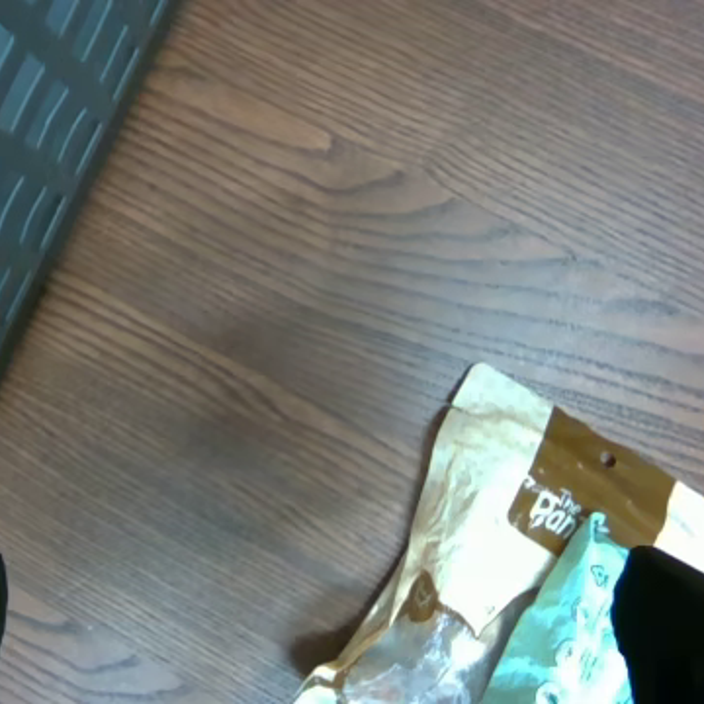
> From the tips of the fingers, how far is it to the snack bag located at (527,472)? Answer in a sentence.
The distance separating the snack bag located at (527,472) from the fingertips is 24.1 centimetres.
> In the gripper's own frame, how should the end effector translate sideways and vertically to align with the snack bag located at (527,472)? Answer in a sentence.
Aligning the claw with the snack bag located at (527,472) in the gripper frame takes 11.1 centimetres right and 11.4 centimetres down.
